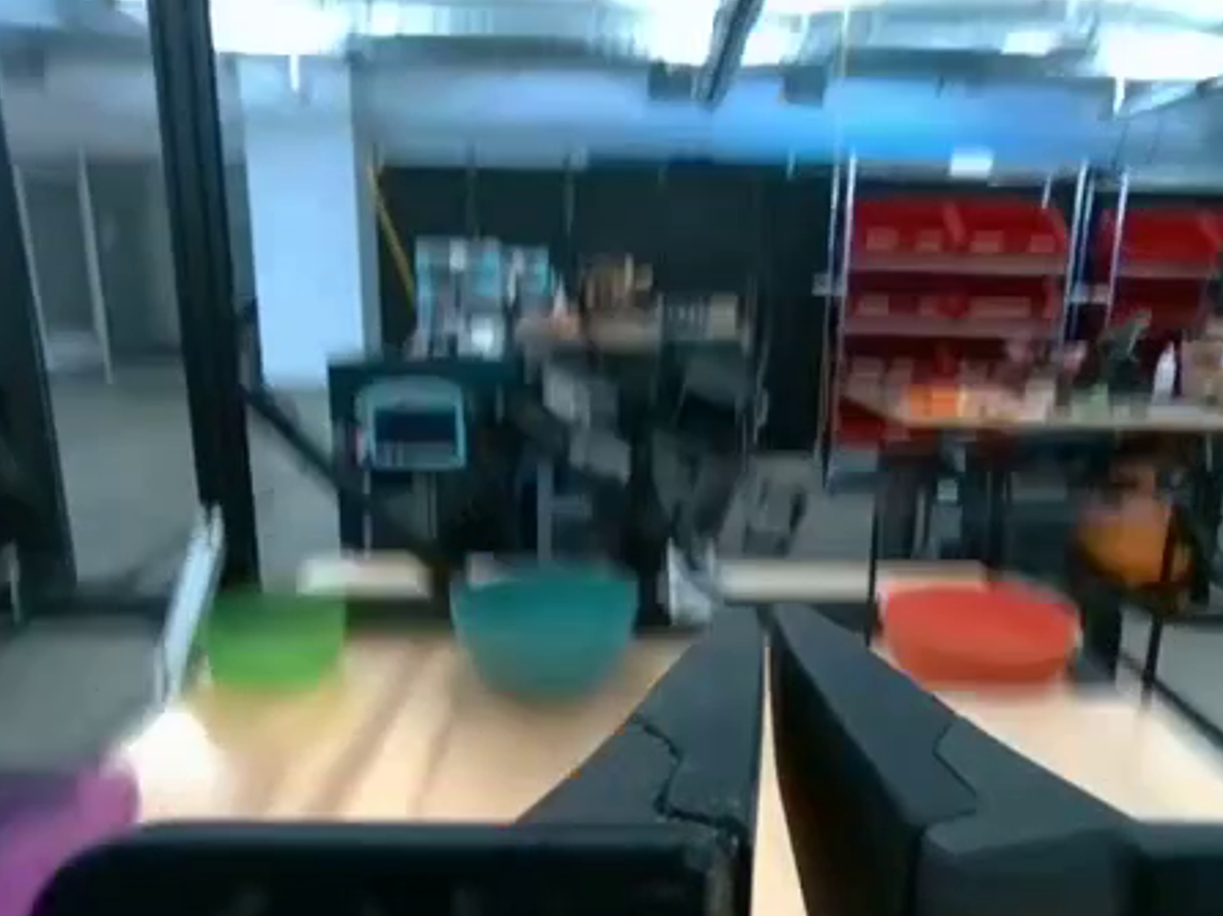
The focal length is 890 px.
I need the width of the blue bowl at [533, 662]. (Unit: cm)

It measures about 12.9 cm.

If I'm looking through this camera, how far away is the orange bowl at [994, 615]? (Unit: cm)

72.6 cm from the camera.

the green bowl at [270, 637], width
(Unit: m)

0.116 m, roughly.

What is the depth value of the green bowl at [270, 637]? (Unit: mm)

That's 744 mm.

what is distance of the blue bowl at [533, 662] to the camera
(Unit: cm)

Approximately 64.7 cm.

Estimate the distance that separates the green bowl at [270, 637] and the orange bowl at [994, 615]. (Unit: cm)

I get 60.5 cm.

